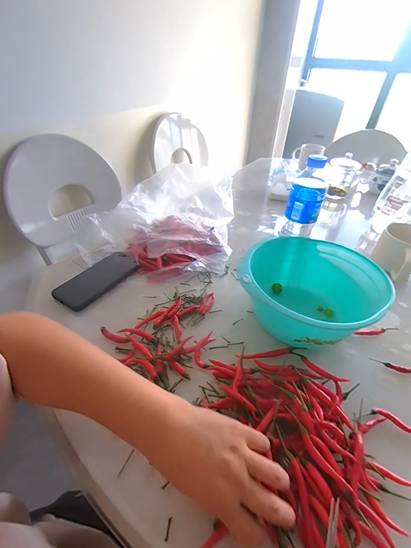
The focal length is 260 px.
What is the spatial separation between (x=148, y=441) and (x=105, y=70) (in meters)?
0.875

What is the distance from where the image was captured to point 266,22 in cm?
160.9

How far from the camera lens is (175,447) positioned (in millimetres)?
231

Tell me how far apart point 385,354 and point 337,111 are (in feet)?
7.910

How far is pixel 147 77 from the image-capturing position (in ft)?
3.059

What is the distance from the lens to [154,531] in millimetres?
251

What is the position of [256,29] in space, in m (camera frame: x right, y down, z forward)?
(0.293, -1.398, 1.484)

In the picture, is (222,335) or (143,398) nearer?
(143,398)

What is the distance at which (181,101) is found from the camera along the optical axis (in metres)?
1.226

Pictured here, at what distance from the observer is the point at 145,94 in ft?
3.266

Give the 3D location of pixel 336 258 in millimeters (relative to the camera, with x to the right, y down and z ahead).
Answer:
(240, -28, 476)

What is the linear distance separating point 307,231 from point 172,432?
0.423 meters

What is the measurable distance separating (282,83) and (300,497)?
6.993 ft

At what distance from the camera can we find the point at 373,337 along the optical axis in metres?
0.435

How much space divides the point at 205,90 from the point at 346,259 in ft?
4.196

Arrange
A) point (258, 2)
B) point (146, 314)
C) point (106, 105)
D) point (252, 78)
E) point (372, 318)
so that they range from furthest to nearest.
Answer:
point (252, 78), point (258, 2), point (106, 105), point (146, 314), point (372, 318)

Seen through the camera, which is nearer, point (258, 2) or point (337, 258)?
point (337, 258)

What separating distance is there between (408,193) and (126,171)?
119.3 centimetres

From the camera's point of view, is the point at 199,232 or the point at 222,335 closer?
the point at 222,335

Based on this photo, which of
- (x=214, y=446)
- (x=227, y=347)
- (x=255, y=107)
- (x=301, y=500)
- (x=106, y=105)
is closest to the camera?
(x=214, y=446)

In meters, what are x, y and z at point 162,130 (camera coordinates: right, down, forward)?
(-0.192, -0.642, 1.155)

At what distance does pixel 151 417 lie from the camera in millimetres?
238

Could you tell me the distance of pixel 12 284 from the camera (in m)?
0.984
